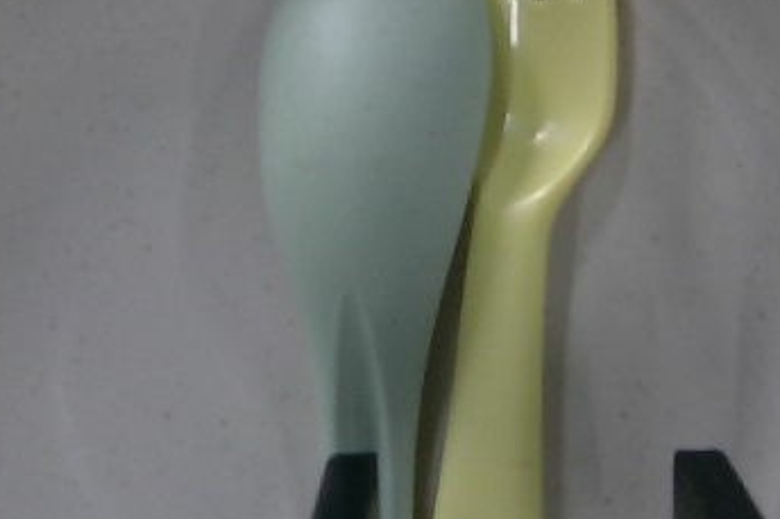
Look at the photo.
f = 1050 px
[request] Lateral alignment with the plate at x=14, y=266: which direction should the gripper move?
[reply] Left
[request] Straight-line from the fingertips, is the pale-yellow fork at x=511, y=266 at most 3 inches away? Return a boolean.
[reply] True
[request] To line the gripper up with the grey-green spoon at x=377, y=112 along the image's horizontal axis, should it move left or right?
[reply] Left
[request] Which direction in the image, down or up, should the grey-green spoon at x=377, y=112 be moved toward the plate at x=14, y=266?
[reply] Down
